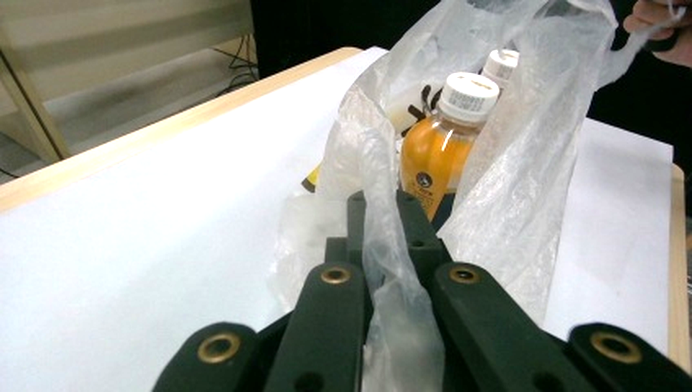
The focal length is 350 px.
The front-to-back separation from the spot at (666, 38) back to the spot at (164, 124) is 12 cm.
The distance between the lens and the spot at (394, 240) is 8 cm.
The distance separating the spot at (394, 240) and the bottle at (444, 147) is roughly 14 cm.
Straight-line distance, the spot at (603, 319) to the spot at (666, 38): 27 cm.
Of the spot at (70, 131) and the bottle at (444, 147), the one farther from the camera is the spot at (70, 131).
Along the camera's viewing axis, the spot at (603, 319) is 28 cm out.
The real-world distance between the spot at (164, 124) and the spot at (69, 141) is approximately 133 cm.
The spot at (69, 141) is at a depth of 143 cm.
